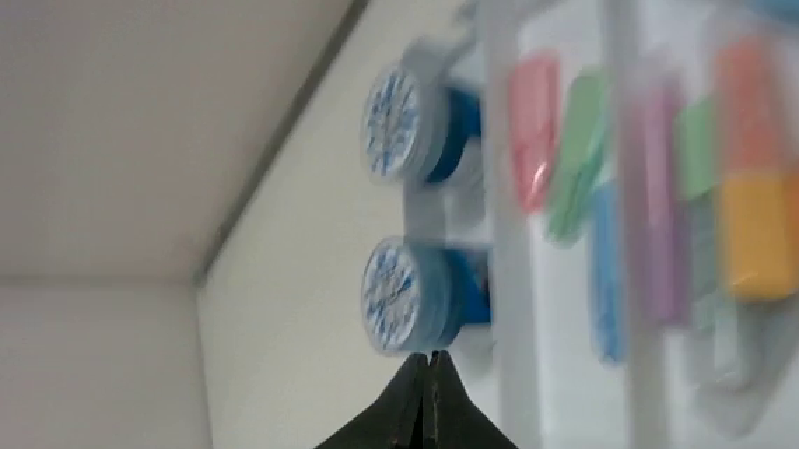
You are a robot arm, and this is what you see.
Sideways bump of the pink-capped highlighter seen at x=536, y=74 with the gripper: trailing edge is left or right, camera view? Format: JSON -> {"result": "left"}
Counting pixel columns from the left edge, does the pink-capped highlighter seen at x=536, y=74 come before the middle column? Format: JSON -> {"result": "no"}
